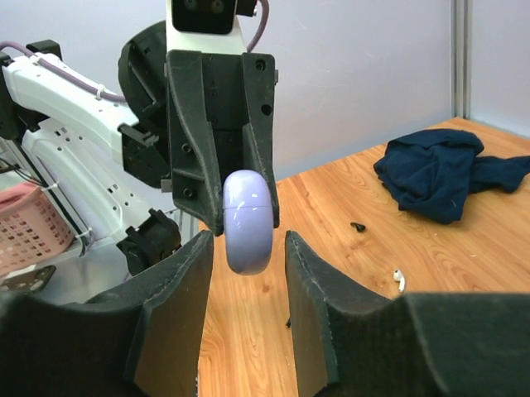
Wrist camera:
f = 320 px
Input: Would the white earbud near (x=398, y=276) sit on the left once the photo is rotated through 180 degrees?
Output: yes
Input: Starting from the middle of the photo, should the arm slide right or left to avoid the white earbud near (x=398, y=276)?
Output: left
